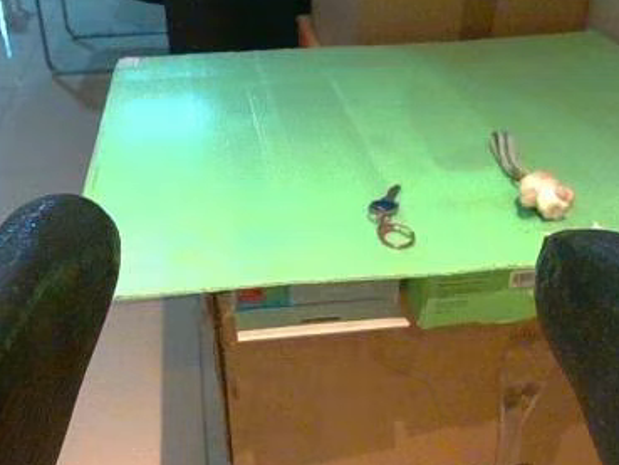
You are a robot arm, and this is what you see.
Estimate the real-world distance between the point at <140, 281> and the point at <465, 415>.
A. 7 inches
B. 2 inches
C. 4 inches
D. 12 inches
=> D
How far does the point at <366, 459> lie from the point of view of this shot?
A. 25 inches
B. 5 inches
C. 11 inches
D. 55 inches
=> A
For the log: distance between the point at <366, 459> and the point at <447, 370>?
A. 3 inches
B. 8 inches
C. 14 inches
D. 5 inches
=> D
